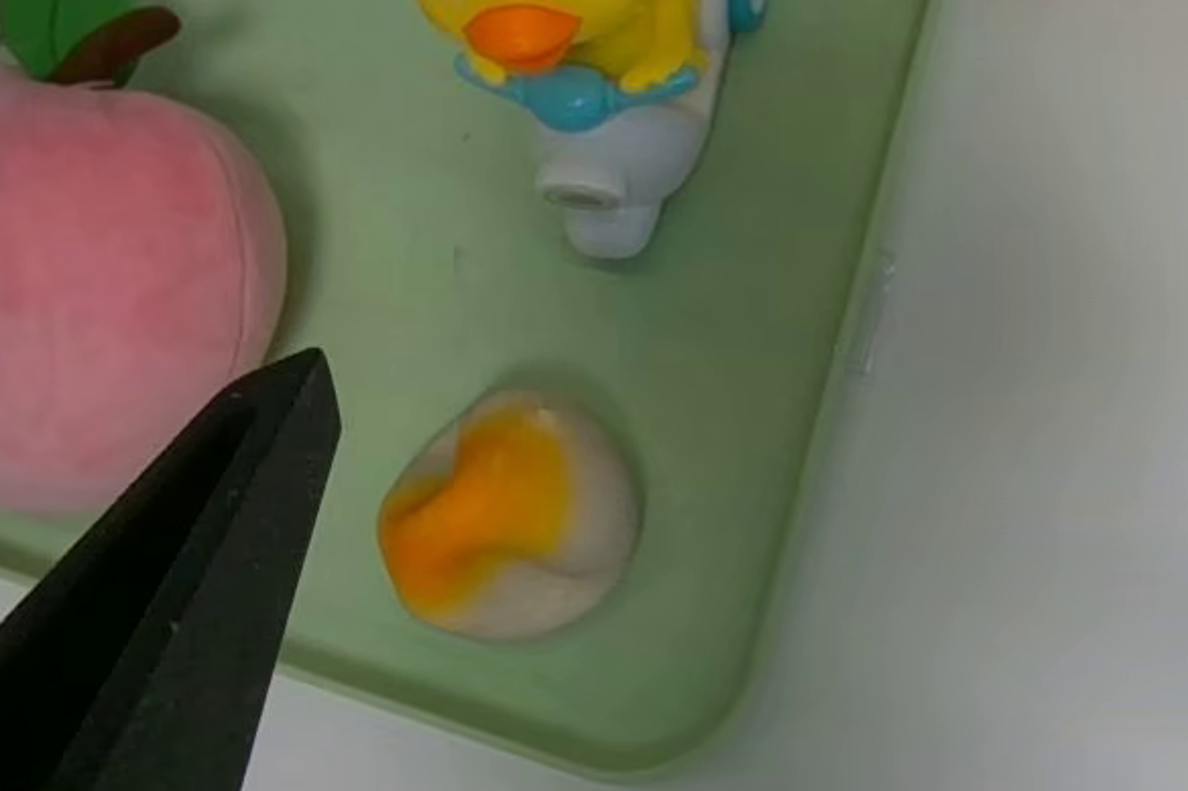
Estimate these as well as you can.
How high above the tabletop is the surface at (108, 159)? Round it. Its height is 3 inches.
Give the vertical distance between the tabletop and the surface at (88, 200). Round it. It's 3 inches up.
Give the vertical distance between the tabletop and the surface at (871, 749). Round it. It's 0 inches up.
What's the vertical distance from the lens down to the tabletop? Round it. It's 13 inches up.
